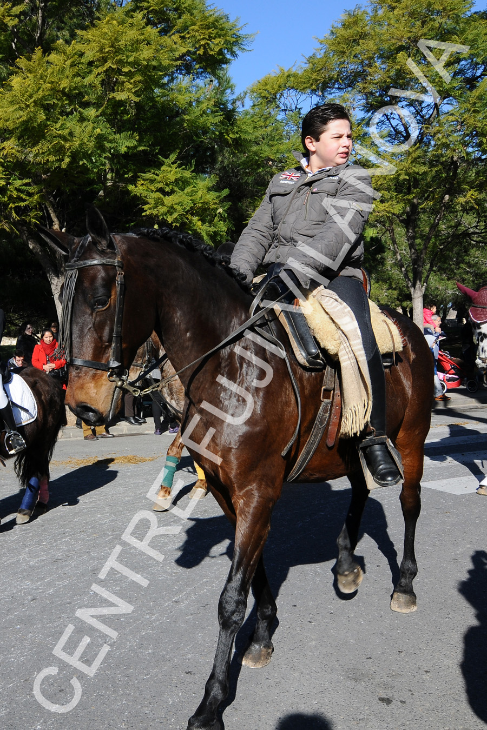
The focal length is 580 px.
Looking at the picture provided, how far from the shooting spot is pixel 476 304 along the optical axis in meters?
6.95

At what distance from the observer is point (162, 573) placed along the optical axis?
15.7ft

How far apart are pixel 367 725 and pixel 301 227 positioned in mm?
2669

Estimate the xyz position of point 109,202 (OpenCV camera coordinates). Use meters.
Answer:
(-2.94, -3.56, 12.80)

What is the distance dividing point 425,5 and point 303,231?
49.4 feet

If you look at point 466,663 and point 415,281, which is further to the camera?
point 415,281

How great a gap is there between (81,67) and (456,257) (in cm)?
1925

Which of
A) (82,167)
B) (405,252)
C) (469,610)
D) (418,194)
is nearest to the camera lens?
(469,610)

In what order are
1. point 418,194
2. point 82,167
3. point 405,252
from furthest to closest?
point 405,252 > point 418,194 > point 82,167

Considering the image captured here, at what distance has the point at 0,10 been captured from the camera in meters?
11.5

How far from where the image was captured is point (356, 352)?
11.5ft

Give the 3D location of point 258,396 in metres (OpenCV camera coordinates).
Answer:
(0.08, 0.17, 3.12)

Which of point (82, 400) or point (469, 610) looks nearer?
point (82, 400)

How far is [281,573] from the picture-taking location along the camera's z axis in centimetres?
468

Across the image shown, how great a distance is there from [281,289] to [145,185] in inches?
361

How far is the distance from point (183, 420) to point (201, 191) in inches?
370

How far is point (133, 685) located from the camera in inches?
128

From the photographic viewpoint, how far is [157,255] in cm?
305

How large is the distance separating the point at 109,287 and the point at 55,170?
9.25m

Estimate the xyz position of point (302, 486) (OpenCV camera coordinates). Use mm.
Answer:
(732, 1514, 7289)

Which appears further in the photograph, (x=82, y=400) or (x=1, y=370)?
(x=1, y=370)

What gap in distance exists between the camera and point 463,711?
2.96 m

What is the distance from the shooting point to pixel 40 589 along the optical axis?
4570 mm
